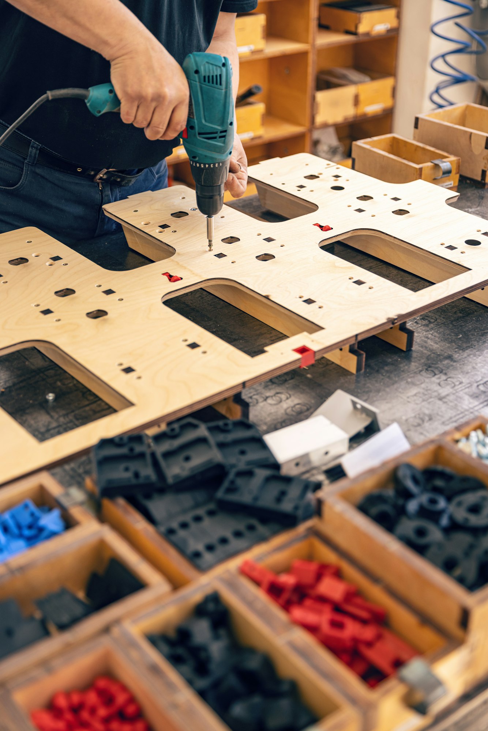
Question: distance camera the wooden parts bin seen at (403, 161)
Use meters.
Answer: 2.185 m, roughly.

Question: How wide is the red plastic block seen at (387, 652) where the fingers would close on it in meters?
Answer: About 0.042 m, judging by the image.

